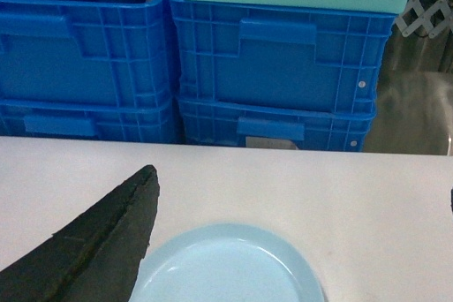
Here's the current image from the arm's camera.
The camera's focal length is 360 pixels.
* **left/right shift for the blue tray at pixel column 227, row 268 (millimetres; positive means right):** -58
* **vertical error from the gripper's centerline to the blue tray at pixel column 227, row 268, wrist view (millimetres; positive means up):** -253
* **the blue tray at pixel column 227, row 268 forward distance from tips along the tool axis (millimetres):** 144
